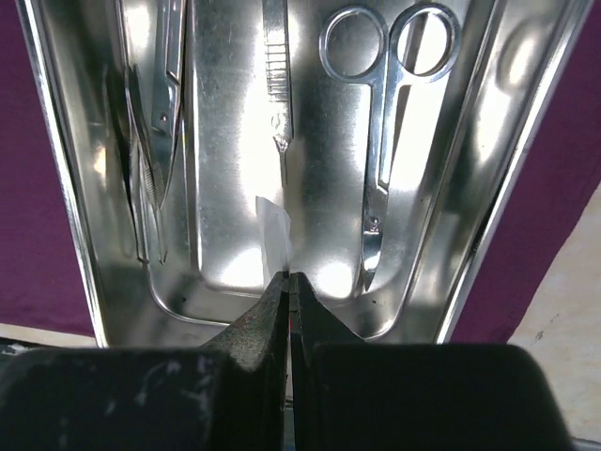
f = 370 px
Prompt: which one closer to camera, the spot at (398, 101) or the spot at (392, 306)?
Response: the spot at (398, 101)

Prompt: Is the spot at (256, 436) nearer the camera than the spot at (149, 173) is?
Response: yes

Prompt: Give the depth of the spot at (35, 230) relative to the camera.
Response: 7.8 inches

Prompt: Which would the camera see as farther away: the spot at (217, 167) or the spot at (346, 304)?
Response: the spot at (346, 304)

